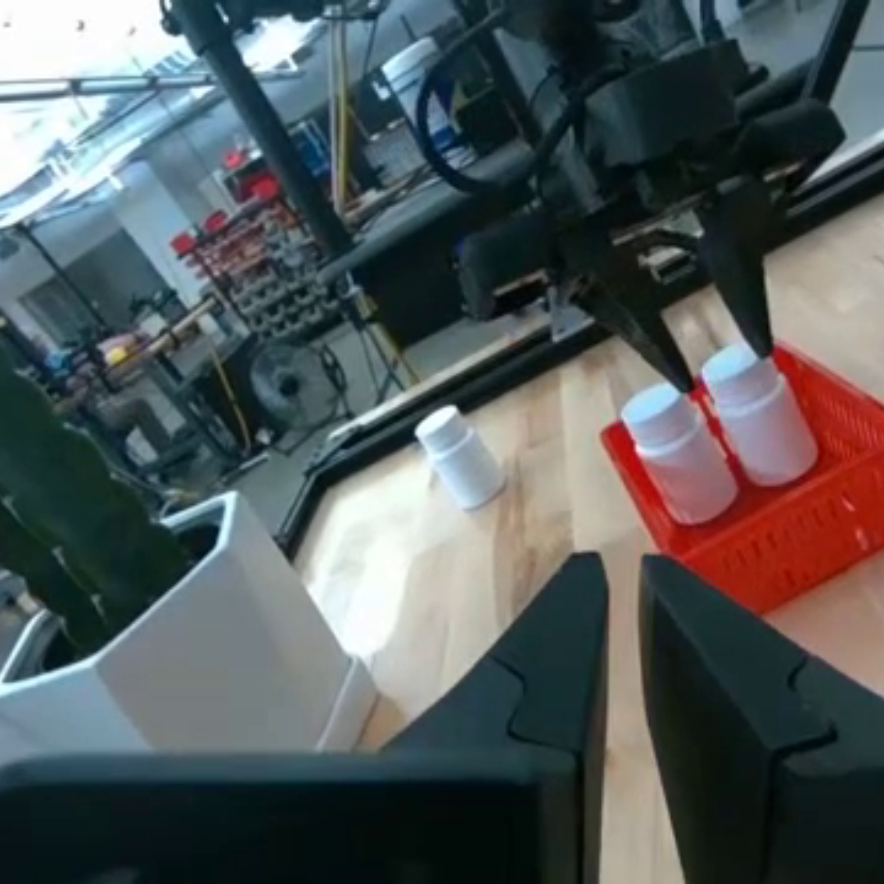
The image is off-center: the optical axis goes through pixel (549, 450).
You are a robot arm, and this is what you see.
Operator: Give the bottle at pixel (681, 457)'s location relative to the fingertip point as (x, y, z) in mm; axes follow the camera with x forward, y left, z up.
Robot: 290, -56, 15
